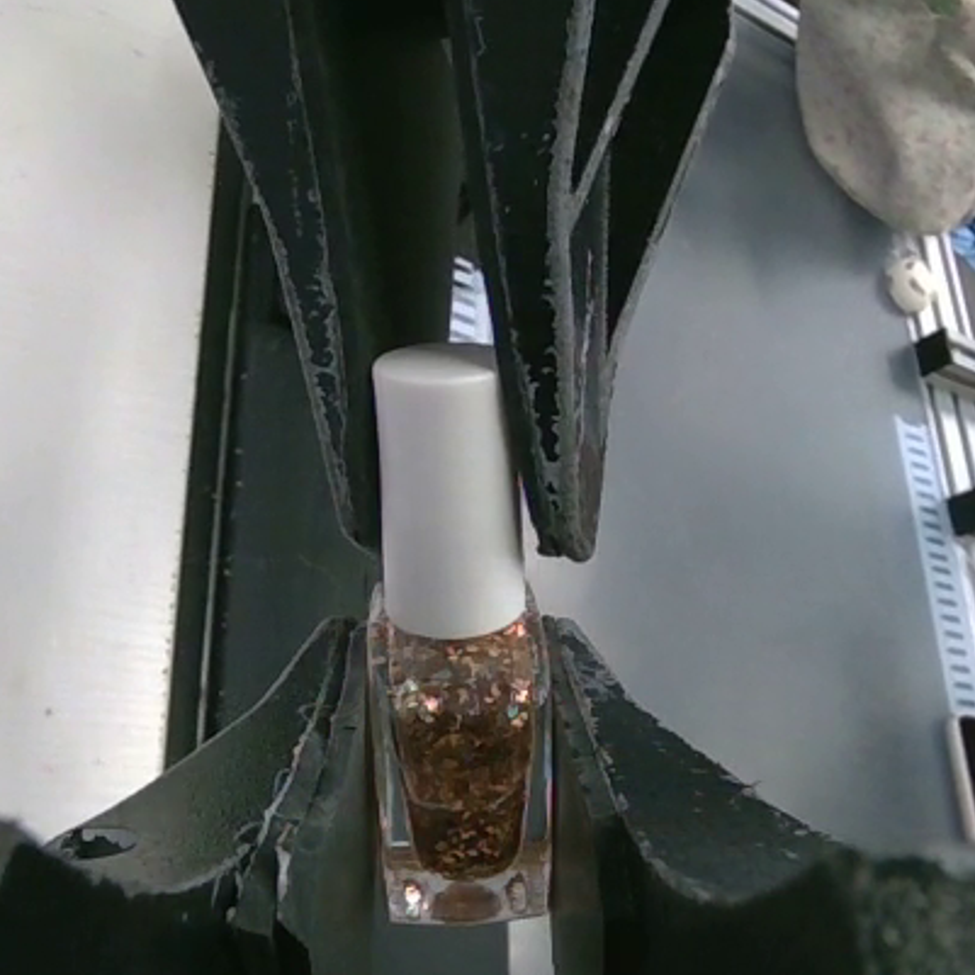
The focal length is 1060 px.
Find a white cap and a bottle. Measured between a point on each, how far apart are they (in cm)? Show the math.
White cap: at (446, 470), depth ~ 11.1 cm
Bottle: at (460, 664), depth ~ 11.7 cm
Offset in the image plane ~ 2.1 cm
Depth offset = 11.7 - 11.1 = 0.6 cm
Distance = sqrt(offset in the image plane**2 + depth offset**2) = sqrt(2.1**2 + 0.6**2) = 2.2 cm
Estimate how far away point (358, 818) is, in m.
0.10
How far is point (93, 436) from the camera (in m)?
0.41
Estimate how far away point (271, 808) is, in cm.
8.2
